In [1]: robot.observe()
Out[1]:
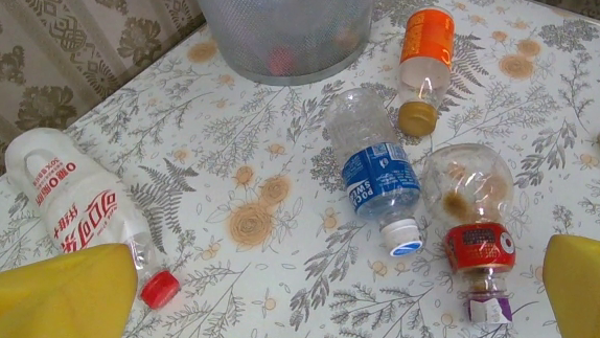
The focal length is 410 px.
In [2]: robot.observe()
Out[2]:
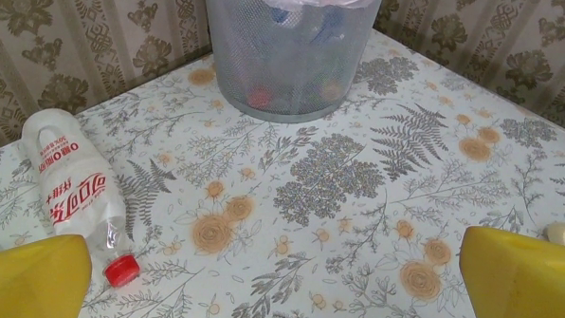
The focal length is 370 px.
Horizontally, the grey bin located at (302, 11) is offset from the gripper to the right.
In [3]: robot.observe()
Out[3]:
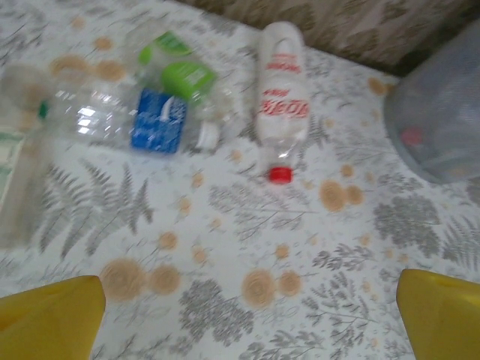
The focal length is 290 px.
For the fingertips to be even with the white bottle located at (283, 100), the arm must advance 0.321 metres.
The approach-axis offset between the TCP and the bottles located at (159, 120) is 0.209 metres.
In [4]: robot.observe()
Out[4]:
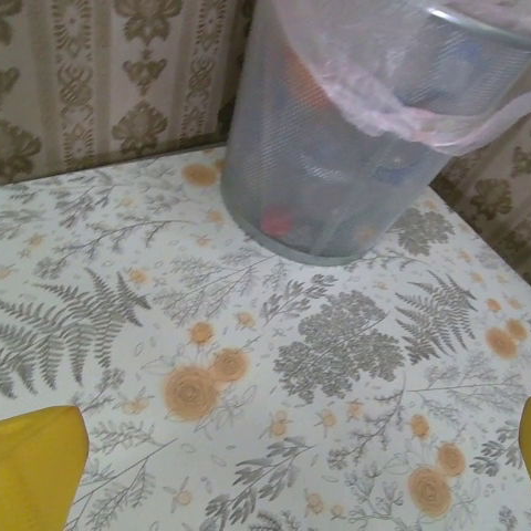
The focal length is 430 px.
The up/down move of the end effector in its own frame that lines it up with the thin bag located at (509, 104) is 0.041 metres up.
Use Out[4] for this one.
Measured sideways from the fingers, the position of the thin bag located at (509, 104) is 0.164 metres right.
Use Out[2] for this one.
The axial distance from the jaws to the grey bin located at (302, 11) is 0.320 metres.
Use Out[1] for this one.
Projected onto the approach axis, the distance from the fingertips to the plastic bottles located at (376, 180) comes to 0.219 metres.
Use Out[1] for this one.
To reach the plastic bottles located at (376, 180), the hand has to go right.
